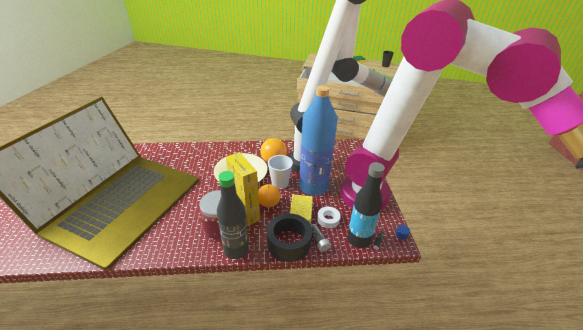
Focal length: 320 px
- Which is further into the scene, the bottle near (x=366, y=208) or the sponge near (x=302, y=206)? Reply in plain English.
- Of the bottle near (x=366, y=208) and the sponge near (x=302, y=206), the one sitting further away is the sponge.
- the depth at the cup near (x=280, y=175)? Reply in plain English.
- From the viewpoint of this photo, the cup near (x=280, y=175) is 0.89 m away.
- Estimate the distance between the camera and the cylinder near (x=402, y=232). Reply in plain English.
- The cylinder near (x=402, y=232) is at a depth of 0.79 m.
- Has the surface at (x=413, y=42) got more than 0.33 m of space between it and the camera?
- yes
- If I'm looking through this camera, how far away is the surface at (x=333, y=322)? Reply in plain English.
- Looking through the camera, the surface at (x=333, y=322) is about 1.29 m away.
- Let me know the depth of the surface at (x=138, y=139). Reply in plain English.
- Looking through the camera, the surface at (x=138, y=139) is about 2.27 m away.
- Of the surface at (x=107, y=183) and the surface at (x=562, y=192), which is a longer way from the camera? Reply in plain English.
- Ranking the surface at (x=107, y=183) and the surface at (x=562, y=192) by depth, the farther comes out as the surface at (x=562, y=192).
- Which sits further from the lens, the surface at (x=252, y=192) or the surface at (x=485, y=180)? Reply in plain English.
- From the camera's viewpoint, the farther of the surface at (x=485, y=180) and the surface at (x=252, y=192) is the surface at (x=485, y=180).
